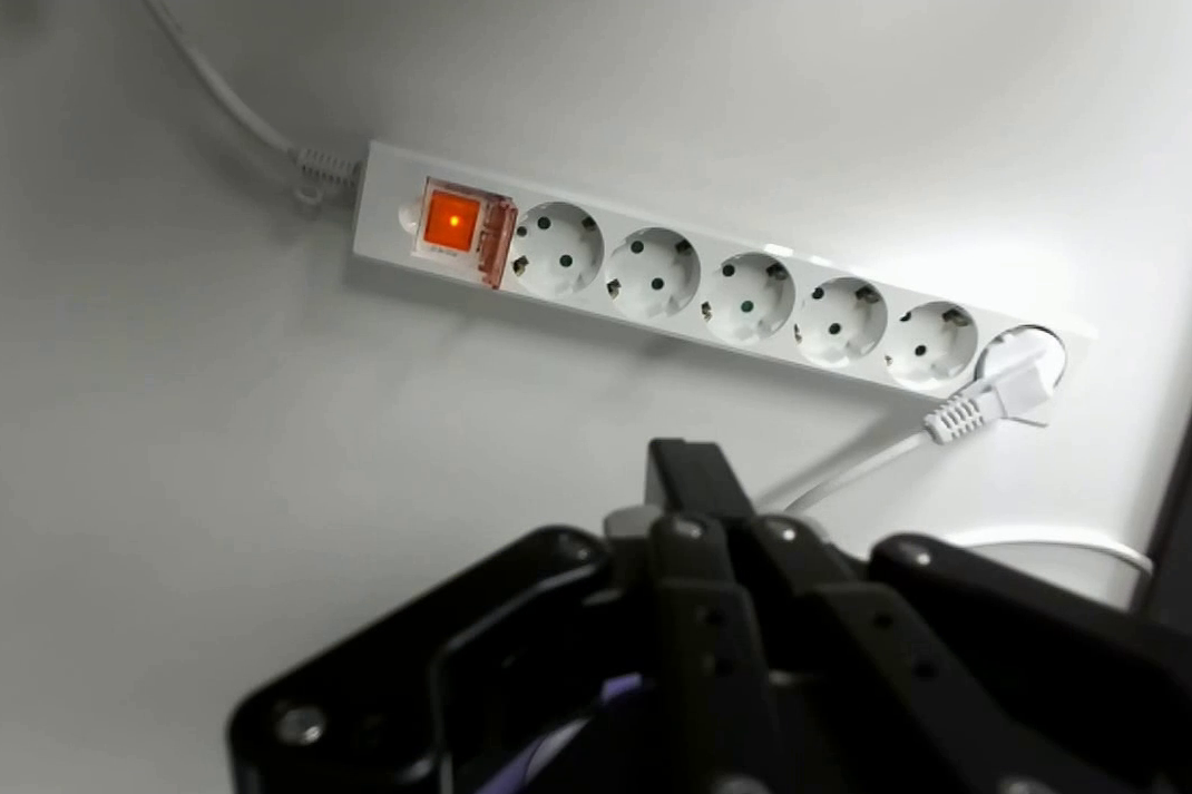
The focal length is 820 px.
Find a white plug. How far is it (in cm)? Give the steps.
Pixel: (1020, 391)
Edges: (962, 437), (1050, 336)
Size in the image = √((1050 - 962)² + (437 - 336)²) = 134 px
Real size ≈ 5.8 cm
Distance = focal length × real size / size in the image = 820 × 5.8 / 134 = 35.5 cm
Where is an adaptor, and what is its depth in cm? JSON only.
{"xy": [701, 283], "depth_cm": 34.9}
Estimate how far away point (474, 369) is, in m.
0.403
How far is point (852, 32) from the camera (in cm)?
35.0
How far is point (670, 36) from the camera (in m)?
0.349
